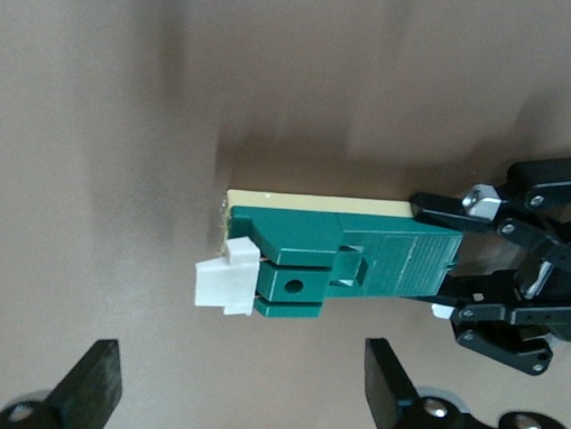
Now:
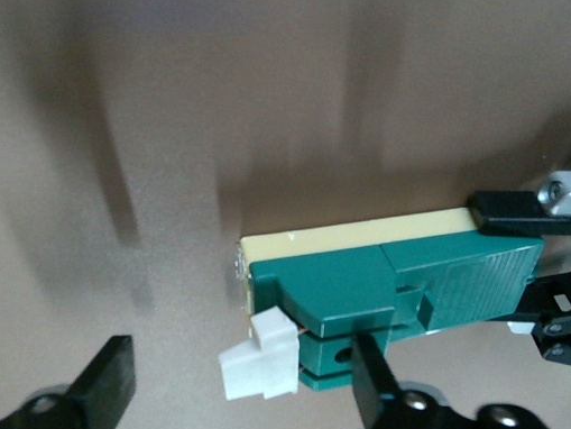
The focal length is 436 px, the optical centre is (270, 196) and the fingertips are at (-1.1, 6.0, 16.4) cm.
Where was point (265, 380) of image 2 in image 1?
[227, 294]
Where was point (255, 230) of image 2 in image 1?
[240, 186]
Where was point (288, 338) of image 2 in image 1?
[252, 259]
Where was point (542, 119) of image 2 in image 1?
[473, 142]
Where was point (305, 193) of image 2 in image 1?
[284, 163]
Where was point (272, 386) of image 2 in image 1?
[232, 303]
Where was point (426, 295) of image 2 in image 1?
[365, 259]
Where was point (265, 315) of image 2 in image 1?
[237, 240]
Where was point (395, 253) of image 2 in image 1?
[345, 219]
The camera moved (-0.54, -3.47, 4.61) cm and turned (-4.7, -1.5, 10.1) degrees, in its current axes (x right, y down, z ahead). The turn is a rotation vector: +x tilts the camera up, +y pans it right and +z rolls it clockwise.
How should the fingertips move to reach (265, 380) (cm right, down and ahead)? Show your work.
Match in image 1: (227, 294)
Lens distortion: small
Corrected for the turn = (227, 294) rotated by (4.7, 1.5, -10.1) degrees = (253, 262)
Disparity in y = 262 - 380 = -118 px
Pixels from centre = 262 - 196 = 66 px
Depth = (focal length * move down - pixels from centre * move ahead) / disparity = (436 * (-3.47) - 66 * 4.61) / (-118) = (-1512.92 - 304.26) / (-118) = -1817.18 / (-118) = 15.4 cm
Right of the camera = (x - centre x) * depth / focal length = (265 - 270) * 15.4 / 436 = -0.2 cm
Down from the camera = (y - centre y) * depth / focal length = (380 - 196) * 15.4 / 436 = 6.5 cm
Offset = (right, down, depth) - fingertips = (-0.2, 6.5, 15.4) - (-1.1, 6.0, 16.4) = (0.9, 0.5, -1.0) cm
Between the fingers? yes
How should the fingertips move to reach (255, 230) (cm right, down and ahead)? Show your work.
Match in image 1: (240, 186)
Lens distortion: small
Corrected for the turn = (240, 186) rotated by (4.7, 1.5, -10.1) degrees = (247, 155)
Disparity in y = 155 - 230 = -75 px
Pixels from centre = 155 - 196 = -41 px
Depth = (focal length * move down - pixels from centre * move ahead) / disparity = (436 * (-3.47) - (-41) * 4.61) / (-75) = (-1512.92 - (-189.01)) / (-75) = -1323.91 / (-75) = 17.7 cm
Right of the camera = (x - centre x) * depth / focal length = (255 - 270) * 17.7 / 436 = -0.6 cm
Down from the camera = (y - centre y) * depth / focal length = (230 - 196) * 17.7 / 436 = 1.4 cm
Offset = (right, down, depth) - fingertips = (-0.6, 1.4, 17.7) - (-1.1, 6.0, 16.4) = (0.5, -4.6, 1.3) cm
Between the fingers? no
